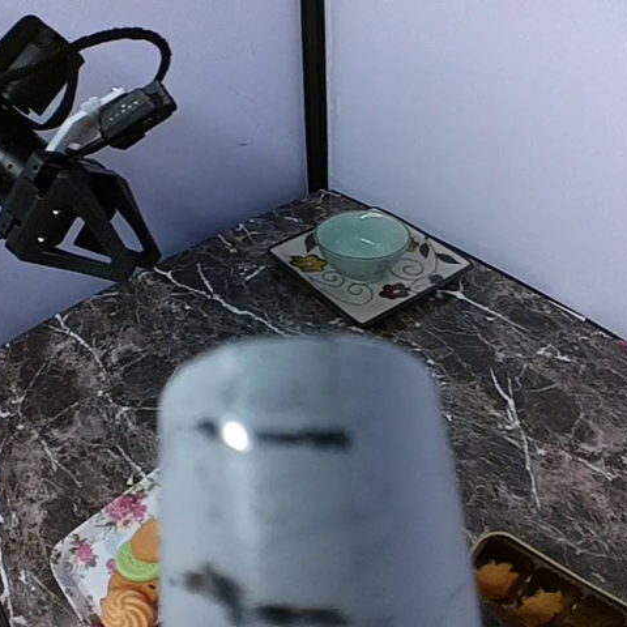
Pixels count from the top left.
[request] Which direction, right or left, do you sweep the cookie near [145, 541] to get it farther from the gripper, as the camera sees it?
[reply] left
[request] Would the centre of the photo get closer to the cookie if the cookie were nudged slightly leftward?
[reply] no
